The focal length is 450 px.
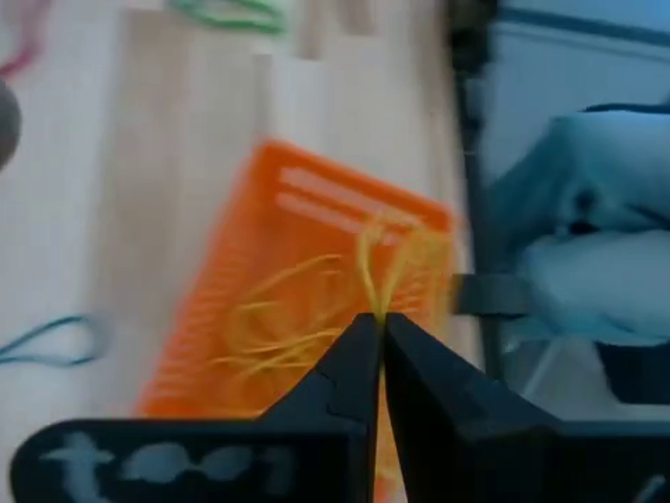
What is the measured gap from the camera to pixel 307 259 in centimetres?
27.6

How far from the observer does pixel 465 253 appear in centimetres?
30.0

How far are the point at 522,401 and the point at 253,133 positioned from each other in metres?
0.264

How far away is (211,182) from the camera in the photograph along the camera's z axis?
0.281m

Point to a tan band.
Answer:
(374,273)

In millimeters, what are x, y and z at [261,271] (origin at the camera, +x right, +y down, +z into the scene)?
(-43, 12, 269)

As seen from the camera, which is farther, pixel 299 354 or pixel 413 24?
pixel 413 24

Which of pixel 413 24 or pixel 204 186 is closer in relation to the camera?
pixel 204 186

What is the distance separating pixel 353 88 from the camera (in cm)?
32.1

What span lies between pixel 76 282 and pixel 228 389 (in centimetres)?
10.3

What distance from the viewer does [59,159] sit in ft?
0.879

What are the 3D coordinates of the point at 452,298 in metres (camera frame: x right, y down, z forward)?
(0.074, 0.029, 0.282)

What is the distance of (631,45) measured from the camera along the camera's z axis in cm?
137.5

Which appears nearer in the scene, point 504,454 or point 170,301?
point 504,454

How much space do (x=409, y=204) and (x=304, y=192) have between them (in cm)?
5.9

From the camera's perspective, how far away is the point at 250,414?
0.789ft

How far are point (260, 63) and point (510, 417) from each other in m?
0.303

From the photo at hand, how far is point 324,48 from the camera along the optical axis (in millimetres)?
326
